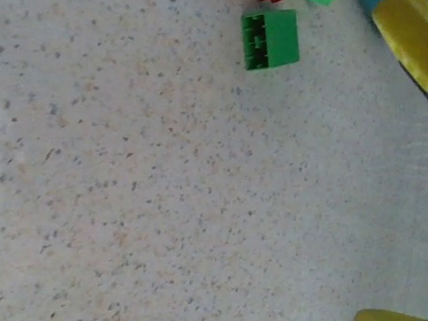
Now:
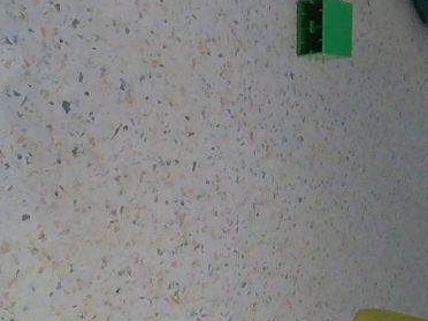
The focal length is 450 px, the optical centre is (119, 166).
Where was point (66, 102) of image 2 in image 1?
out of view
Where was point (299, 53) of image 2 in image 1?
[247, 68]
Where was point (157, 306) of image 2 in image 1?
out of view
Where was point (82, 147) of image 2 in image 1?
[10, 174]
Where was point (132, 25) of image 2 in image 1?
[63, 49]
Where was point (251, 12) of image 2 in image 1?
[193, 30]
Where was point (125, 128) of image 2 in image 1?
[58, 152]
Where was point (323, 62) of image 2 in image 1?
[272, 76]
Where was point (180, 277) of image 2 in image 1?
[121, 297]
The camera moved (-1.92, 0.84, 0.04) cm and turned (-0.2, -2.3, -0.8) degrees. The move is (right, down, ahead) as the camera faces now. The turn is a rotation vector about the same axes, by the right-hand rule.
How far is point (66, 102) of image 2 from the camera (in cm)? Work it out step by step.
Match in image 1: out of view, so can't triangulate
Depth by eye: about 15.4 cm
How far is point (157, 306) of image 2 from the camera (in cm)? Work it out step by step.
Match in image 1: out of view, so can't triangulate
Depth by eye: about 19.1 cm
